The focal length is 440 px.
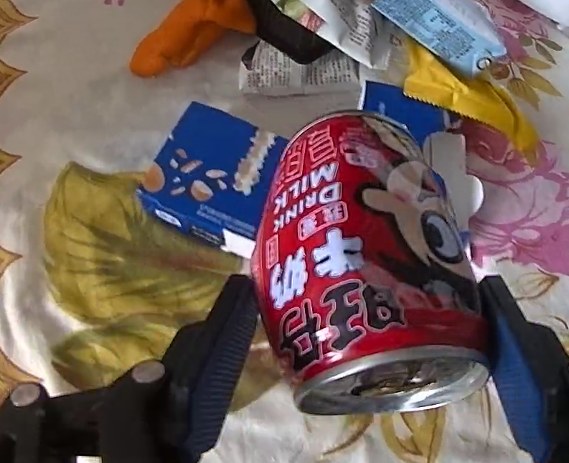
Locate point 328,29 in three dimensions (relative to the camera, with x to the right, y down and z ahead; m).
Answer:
(0.021, -0.107, 0.215)

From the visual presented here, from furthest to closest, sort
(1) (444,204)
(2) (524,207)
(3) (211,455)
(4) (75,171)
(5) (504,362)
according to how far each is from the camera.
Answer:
1. (2) (524,207)
2. (4) (75,171)
3. (3) (211,455)
4. (1) (444,204)
5. (5) (504,362)

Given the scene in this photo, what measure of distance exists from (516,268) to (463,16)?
150mm

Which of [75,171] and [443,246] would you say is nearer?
[443,246]

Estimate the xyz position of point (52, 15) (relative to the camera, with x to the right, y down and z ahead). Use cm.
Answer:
(-17.1, -14.1, 25.2)

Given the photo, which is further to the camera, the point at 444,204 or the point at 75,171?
the point at 75,171

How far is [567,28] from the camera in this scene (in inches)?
13.67

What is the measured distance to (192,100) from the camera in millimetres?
244

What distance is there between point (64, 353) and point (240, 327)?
12.2 centimetres

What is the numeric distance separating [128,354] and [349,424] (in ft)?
0.340

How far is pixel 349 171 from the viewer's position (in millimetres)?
110

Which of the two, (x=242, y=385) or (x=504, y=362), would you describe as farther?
(x=242, y=385)

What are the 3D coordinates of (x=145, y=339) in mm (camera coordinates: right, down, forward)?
(-64, 50, 190)

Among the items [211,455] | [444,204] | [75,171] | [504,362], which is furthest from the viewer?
[75,171]

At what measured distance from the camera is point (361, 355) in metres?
0.087

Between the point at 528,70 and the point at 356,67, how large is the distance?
15.8cm

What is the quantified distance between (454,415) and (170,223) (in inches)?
6.55

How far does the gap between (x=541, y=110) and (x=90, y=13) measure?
340 mm

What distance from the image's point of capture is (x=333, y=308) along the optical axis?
94 mm

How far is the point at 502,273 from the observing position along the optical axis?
0.223m

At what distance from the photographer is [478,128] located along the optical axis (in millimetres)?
264

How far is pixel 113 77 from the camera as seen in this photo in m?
0.241

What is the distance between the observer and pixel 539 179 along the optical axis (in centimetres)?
25.5
